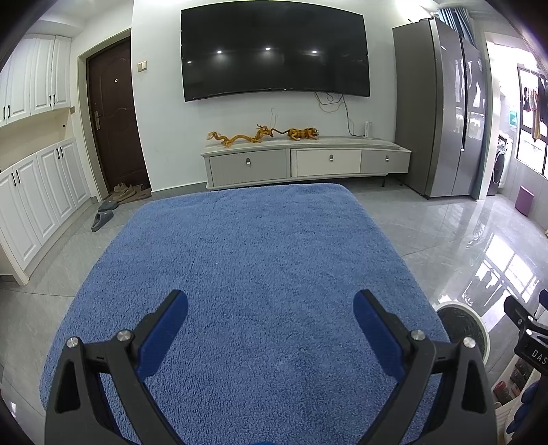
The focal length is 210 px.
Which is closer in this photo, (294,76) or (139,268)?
(139,268)

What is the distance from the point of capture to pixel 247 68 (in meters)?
1.23

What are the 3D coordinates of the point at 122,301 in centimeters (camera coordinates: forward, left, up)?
(24.2, 22.2, -10.5)

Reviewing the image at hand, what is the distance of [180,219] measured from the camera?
428 millimetres

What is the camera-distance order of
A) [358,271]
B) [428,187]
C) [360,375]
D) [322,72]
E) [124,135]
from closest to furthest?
[360,375] → [358,271] → [322,72] → [428,187] → [124,135]

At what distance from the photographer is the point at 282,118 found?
1.53 meters

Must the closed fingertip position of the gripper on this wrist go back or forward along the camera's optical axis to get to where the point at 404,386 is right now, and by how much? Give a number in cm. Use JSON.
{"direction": "back", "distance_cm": 9.1}

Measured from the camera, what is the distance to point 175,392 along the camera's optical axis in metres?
0.15

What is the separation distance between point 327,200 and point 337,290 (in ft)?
0.82

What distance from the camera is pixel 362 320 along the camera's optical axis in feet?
0.30

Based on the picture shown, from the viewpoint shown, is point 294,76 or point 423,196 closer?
point 294,76

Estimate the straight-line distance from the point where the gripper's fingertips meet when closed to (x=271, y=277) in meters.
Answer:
0.16

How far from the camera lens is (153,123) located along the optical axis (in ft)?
4.53

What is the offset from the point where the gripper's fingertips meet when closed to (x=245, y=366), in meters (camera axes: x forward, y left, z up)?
(0.049, 0.027, -0.102)

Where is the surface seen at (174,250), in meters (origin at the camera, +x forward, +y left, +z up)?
(0.342, 0.171, -0.034)

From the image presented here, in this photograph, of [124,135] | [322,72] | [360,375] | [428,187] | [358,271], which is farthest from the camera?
[124,135]

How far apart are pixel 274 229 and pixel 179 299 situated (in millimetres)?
291

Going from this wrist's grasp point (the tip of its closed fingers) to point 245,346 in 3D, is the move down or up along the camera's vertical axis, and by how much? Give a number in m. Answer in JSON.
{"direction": "down", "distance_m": 0.089}

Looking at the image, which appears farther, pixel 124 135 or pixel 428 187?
pixel 124 135

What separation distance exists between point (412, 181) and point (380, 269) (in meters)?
1.90

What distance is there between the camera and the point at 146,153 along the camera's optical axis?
1.51 meters

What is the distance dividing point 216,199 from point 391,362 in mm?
485

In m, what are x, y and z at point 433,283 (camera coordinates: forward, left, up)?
(0.773, -0.783, -0.255)

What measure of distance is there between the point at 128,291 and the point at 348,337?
31.1 centimetres

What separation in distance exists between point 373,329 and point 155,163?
6.358 feet

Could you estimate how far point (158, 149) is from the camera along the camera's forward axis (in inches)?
59.31

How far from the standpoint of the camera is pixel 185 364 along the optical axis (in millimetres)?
177
